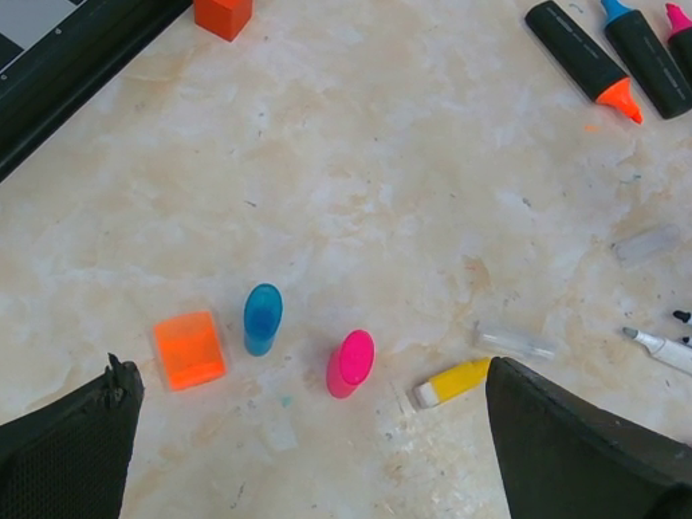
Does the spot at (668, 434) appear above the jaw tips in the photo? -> Nope.
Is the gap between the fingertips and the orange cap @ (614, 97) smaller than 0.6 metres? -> yep
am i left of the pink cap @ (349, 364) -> yep
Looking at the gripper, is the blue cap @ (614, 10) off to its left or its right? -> Right, judging by the image.
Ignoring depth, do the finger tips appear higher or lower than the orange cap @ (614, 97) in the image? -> The finger tips are lower in the image.
